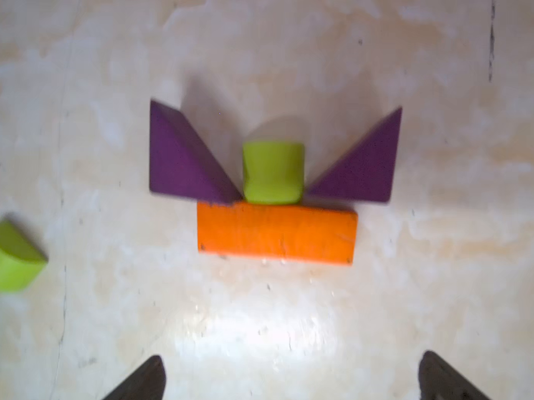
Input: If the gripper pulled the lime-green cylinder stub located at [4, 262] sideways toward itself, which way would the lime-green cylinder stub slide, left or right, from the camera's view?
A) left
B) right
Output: B
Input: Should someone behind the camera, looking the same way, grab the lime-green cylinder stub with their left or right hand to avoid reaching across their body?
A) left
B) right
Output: A
